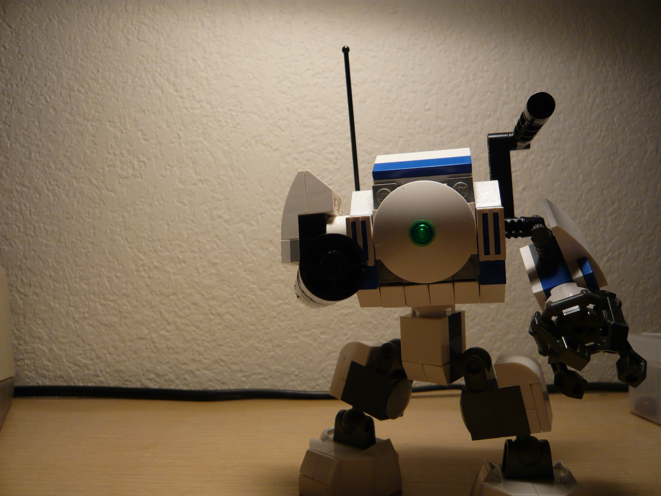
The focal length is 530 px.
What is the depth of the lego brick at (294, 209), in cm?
19.2
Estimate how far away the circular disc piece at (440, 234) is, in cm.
16.4
